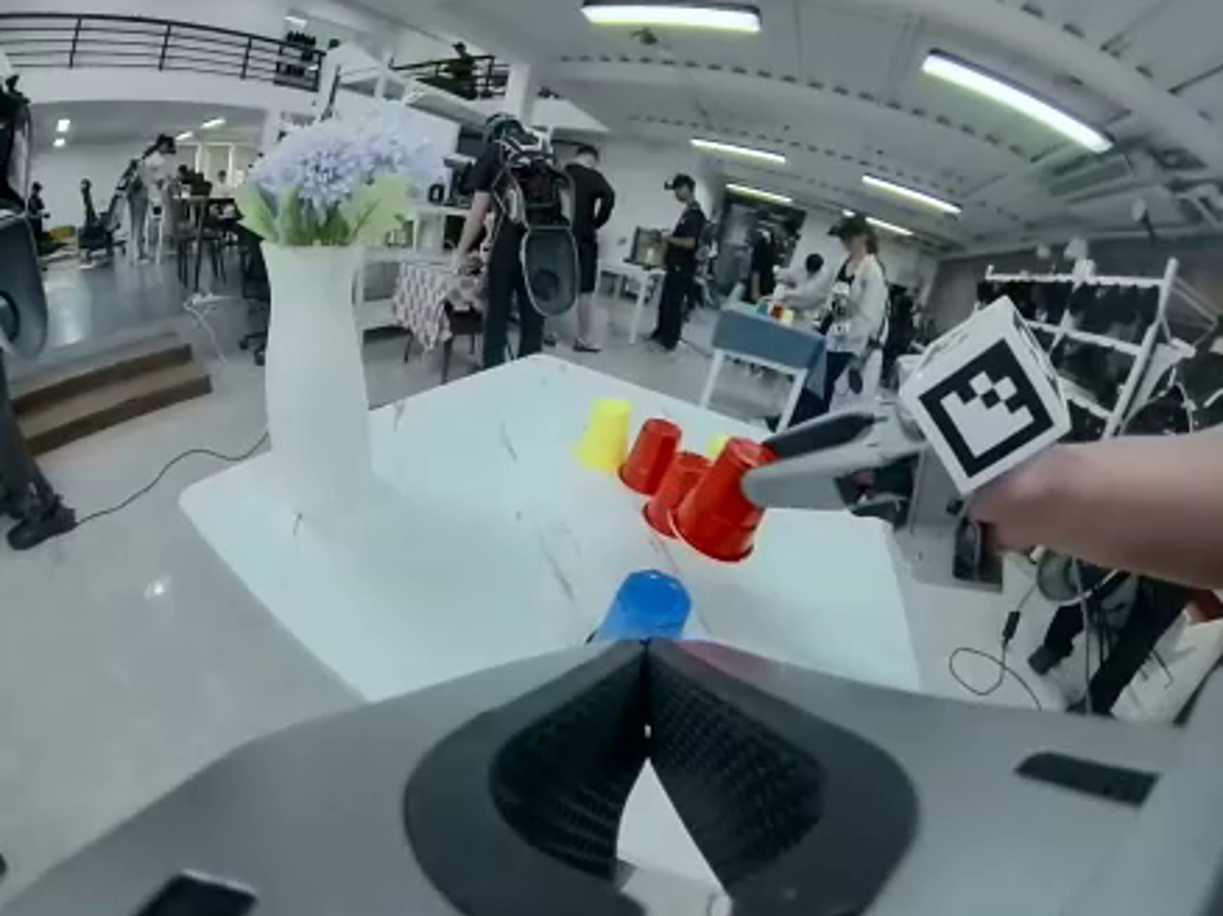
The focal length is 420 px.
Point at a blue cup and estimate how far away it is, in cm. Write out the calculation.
Position in the image: (643, 604)
Edge pixels: (610, 604), (691, 604)
Apparent size = 691 - 610 = 81 px
Physical size ~ 5.1 cm
Depth = focal length * physical size / apparent size = 420 * 5.1 / 81 = 26.4 cm
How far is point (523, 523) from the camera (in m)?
0.405
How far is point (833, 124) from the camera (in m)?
3.542
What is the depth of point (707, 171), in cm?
481.8
